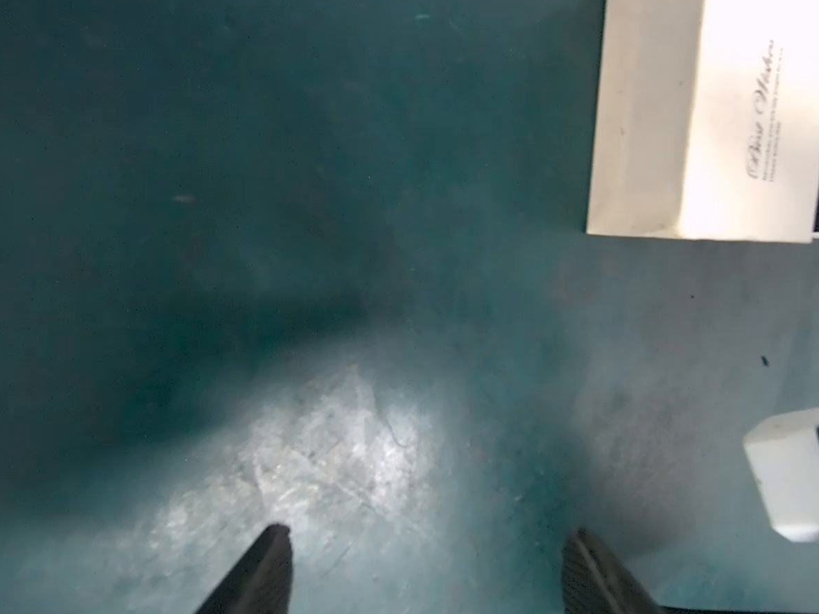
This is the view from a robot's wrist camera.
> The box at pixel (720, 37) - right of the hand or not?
yes
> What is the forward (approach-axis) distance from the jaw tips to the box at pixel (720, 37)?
0.088 m
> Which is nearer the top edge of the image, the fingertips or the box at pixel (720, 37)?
the box at pixel (720, 37)
